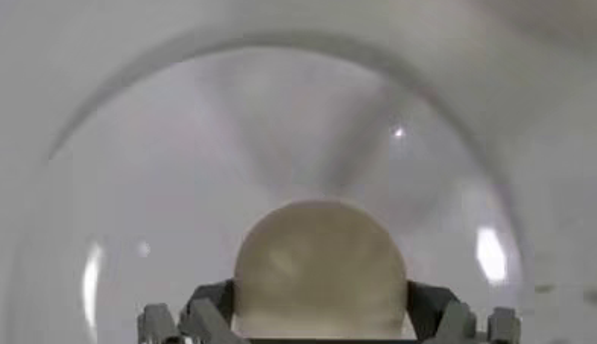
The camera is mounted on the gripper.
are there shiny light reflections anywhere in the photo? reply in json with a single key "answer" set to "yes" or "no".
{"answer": "yes"}
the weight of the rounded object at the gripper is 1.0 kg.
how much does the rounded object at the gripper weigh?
it weighs 1.0 kg.
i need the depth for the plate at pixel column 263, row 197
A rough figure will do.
32 cm
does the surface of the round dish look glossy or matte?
it looks smooth and glossy.
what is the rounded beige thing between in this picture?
it's between the dark gripper fingers at the bottom of the view.
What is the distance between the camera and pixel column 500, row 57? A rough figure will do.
34 cm
